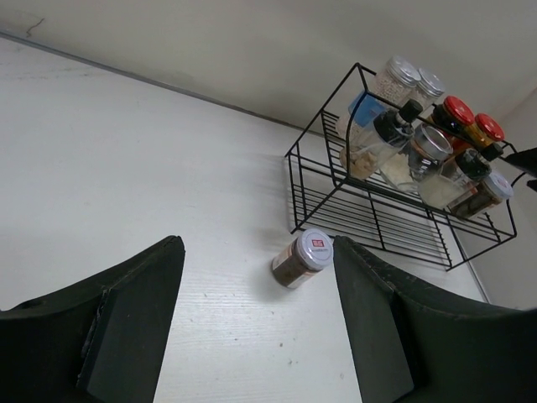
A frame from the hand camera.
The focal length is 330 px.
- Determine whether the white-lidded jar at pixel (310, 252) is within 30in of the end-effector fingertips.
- Yes.
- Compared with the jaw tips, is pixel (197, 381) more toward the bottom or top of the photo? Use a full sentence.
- Pixel (197, 381) is nearer the bottom of the photo than the jaw tips.
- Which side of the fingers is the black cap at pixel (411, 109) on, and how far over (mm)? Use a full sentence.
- The side offset from the fingertips to the black cap at pixel (411, 109) works out to 199mm to the right.
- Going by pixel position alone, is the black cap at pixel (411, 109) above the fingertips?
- Yes.
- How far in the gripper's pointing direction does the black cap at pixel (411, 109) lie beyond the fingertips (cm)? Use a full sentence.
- Along the gripper's pointing direction, the black cap at pixel (411, 109) lies ahead of the fingertips by 30.1cm.
